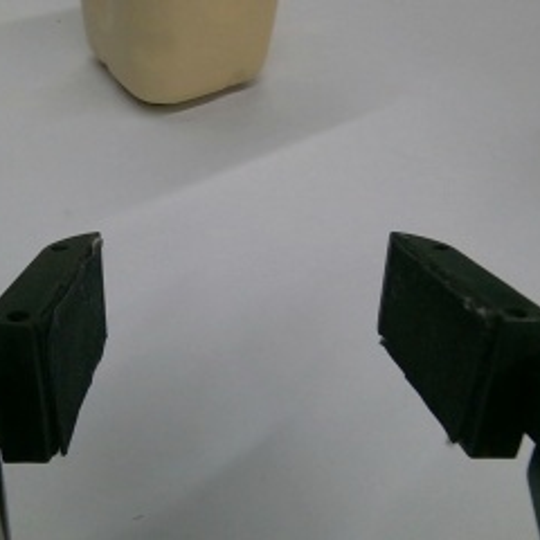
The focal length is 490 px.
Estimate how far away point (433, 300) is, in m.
0.086
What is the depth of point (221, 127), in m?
0.249
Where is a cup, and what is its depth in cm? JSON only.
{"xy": [178, 43], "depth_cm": 22.1}
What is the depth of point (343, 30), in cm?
32.8
